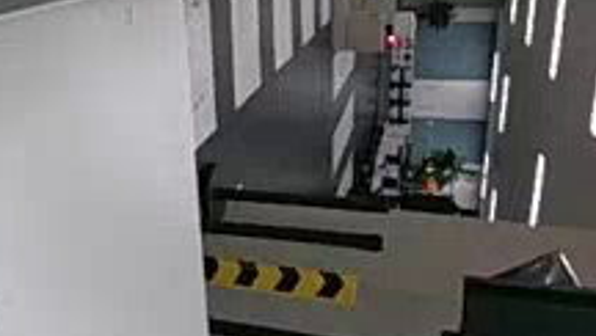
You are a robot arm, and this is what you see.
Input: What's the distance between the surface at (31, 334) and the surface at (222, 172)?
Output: 2.8m
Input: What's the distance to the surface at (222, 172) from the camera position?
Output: 3.3m
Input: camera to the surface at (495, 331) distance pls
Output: 1.8m
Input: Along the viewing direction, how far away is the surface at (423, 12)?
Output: 14.8m
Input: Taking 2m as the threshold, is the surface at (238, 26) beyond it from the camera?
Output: yes
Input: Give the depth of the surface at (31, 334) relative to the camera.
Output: 0.5m
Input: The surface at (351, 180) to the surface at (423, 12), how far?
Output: 6.7m
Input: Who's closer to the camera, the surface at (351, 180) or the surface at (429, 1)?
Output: the surface at (351, 180)
